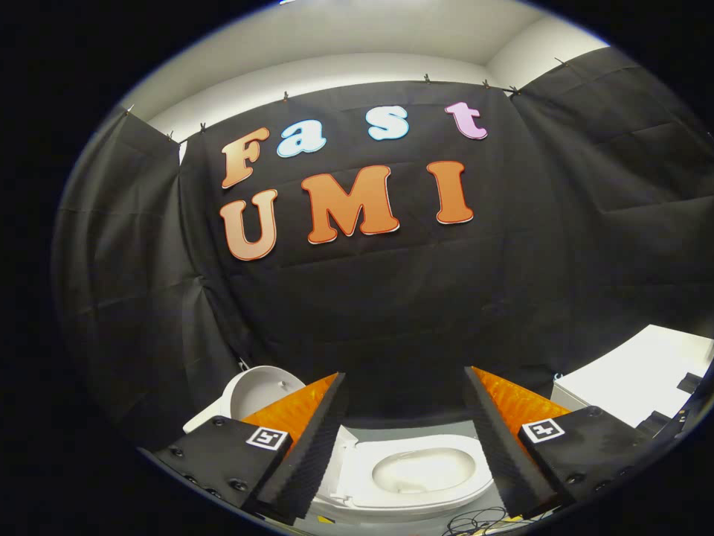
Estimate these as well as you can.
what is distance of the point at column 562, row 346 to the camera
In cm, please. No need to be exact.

about 84 centimetres

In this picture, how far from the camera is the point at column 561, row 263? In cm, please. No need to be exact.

about 86 centimetres

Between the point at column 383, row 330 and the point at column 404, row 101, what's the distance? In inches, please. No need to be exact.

about 54 inches

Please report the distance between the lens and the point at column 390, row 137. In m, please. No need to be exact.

about 1.02 metres

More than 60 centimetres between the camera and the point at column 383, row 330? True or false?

true

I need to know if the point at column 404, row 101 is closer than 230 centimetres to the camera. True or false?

true

